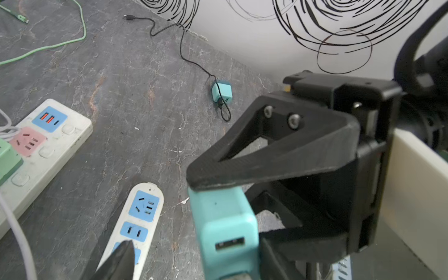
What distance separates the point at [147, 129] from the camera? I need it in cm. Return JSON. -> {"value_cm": 37}
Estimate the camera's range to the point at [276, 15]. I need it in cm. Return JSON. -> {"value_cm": 54}
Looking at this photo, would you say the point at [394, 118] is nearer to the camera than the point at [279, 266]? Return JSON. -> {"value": false}
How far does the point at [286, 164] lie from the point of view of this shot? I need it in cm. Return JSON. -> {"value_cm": 10}
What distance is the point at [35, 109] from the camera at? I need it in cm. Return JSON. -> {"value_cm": 30}
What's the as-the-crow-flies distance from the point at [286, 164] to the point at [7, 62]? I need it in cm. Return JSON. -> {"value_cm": 49}
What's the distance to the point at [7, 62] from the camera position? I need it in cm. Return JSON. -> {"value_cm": 32}
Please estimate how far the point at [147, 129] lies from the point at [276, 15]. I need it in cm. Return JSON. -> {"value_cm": 43}
